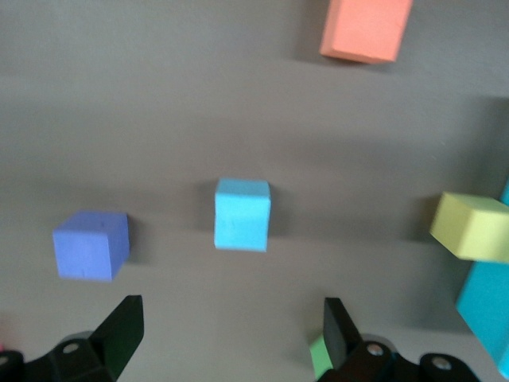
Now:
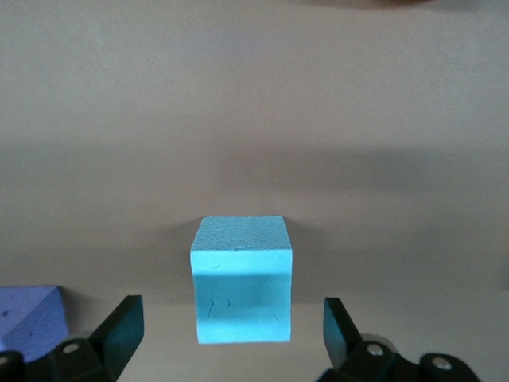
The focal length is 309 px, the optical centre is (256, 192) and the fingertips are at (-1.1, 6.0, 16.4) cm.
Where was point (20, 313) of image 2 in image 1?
[110, 225]
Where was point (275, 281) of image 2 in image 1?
[259, 215]
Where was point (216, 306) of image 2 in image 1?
[226, 225]
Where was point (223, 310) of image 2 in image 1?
[229, 228]
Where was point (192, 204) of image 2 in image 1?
[214, 169]
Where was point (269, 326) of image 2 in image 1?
[254, 241]
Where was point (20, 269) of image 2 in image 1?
[104, 201]
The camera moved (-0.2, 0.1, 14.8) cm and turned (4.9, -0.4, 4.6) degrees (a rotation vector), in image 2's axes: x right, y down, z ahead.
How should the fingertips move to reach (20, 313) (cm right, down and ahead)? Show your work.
Match in image 1: (110, 225)
Lens distortion: small
Without the rotation = (110, 225) rotated by (-4.9, 0.4, -4.6) degrees = (115, 264)
Parallax in x = 115 - 20 = 95 px
Pixels from centre = 115 - 256 = -141 px
Depth = (focal length * move right - pixels from centre * move ahead) / parallax = (309 * (-0.2) - (-141) * 14.8) / 95 = (-61.8 - (-2086.8)) / 95 = 2025 / 95 = 21.3 cm
Right of the camera: about -16.5 cm
Down from the camera: about 8.5 cm
From the fingertips = (right, down, depth) - fingertips = (-16.5, 8.5, 21.3) - (-1.1, 6.0, 16.4) = (-15.4, 2.5, 4.9) cm
Between the fingers? no
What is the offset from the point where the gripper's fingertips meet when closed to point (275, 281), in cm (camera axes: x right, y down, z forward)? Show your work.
Match in image 1: (259, 215)
Lens distortion: small
Without the rotation = (259, 215) rotated by (-4.9, 0.4, -4.6) degrees = (264, 241)
Parallax in y = 241 - 281 = -40 px
Pixels from centre = 241 - 192 = 49 px
Depth = (focal length * move down - pixels from centre * move ahead) / parallax = (309 * 0.1 - 49 * 14.8) / (-40) = (30.9 - 725.2) / (-40) = -694.3 / (-40) = 17.4 cm
Right of the camera = (x - centre x) * depth / focal length = (275 - 256) * 17.4 / 309 = 1.1 cm
Down from the camera = (y - centre y) * depth / focal length = (281 - 192) * 17.4 / 309 = 5.0 cm
From the fingertips = (right, down, depth) - fingertips = (1.1, 5.0, 17.4) - (-1.1, 6.0, 16.4) = (2.2, -1.0, 1.0) cm
Between the fingers? maybe
